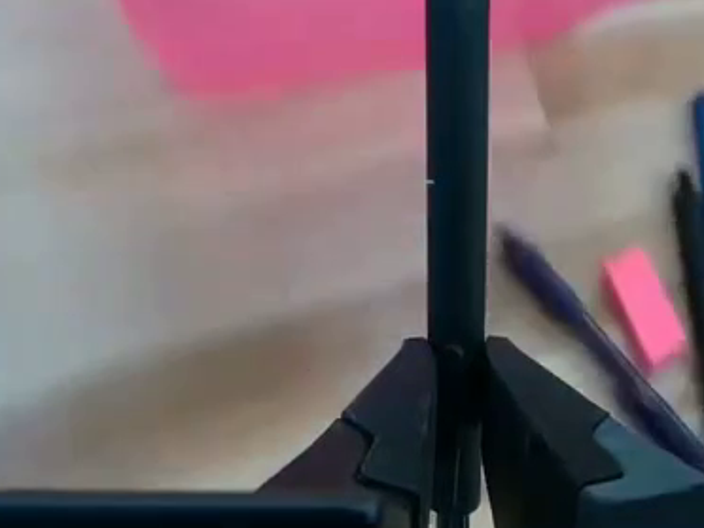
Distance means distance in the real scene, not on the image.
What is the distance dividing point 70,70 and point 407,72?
11.8cm

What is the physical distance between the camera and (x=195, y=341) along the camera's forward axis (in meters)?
0.21

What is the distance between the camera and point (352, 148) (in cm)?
22.8

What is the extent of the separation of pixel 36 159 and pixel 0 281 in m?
0.04

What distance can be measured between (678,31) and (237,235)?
0.720 feet

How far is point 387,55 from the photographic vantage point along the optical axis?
0.24 metres

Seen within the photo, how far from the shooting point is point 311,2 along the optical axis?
0.23 m

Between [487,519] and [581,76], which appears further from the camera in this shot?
[581,76]

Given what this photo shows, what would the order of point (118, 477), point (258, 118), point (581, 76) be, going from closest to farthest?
point (118, 477) → point (258, 118) → point (581, 76)

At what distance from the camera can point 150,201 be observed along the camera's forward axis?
0.21 metres

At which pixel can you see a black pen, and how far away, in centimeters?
[457, 165], 9.2 centimeters

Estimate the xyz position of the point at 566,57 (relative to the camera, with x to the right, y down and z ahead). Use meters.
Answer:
(0.092, -0.088, 0.254)

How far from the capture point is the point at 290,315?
21.7 cm

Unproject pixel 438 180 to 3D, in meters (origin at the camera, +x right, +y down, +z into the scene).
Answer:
(0.013, -0.013, 0.094)

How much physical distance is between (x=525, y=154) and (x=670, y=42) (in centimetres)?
9.7

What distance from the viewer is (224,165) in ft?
0.71

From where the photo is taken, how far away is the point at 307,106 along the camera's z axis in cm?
22.6
